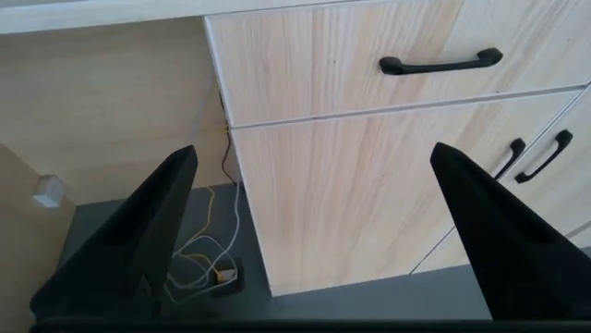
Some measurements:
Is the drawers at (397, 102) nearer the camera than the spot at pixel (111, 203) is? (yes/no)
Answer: Yes.
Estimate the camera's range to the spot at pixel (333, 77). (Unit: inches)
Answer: 13.0in.
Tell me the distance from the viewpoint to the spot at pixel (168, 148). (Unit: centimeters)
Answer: 102.7cm.
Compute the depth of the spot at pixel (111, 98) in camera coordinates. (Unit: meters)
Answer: 0.832m.
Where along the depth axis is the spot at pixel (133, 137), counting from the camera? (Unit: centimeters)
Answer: 95.9cm.
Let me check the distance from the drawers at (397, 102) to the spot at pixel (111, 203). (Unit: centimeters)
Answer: 119.1cm.
